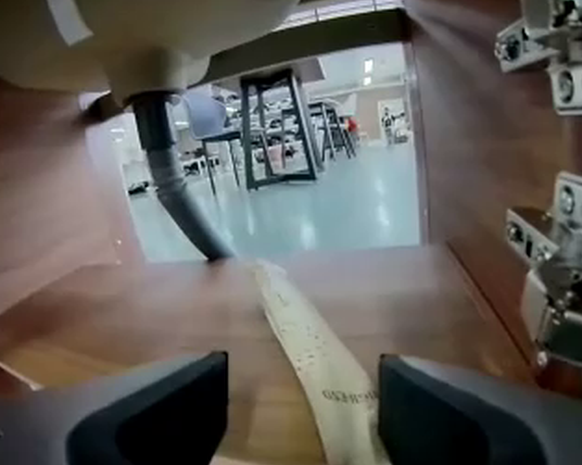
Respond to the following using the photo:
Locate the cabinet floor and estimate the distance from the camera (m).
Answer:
[76, 321], 0.244 m

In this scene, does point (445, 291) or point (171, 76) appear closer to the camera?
point (445, 291)

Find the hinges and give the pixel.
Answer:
[571, 12]

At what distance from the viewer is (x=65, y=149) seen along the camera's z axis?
1.308 feet

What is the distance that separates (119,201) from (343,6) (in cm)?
53.4

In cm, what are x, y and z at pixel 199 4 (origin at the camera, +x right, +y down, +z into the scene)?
(-7.3, -17.7, 17.6)

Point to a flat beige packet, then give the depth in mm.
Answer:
[297, 336], 173 mm

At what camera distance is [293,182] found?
6.255ft

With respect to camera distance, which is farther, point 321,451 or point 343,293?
point 343,293

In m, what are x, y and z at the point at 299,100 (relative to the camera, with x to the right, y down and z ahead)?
(0.047, -0.807, 1.614)

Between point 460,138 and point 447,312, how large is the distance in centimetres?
13.5

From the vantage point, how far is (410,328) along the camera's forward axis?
0.167m

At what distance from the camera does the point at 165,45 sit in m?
0.212

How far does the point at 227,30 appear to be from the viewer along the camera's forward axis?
0.223 meters

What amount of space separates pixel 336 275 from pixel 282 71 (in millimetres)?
1672

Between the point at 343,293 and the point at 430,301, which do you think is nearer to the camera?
the point at 430,301

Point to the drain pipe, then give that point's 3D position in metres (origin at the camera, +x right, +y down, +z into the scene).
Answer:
[171,199], at (-0.123, -0.034, 0.275)

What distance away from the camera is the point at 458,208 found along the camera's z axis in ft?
0.726

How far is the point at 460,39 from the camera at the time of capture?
5.95 inches

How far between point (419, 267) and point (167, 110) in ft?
0.917

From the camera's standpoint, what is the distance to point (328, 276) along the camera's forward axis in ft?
0.818
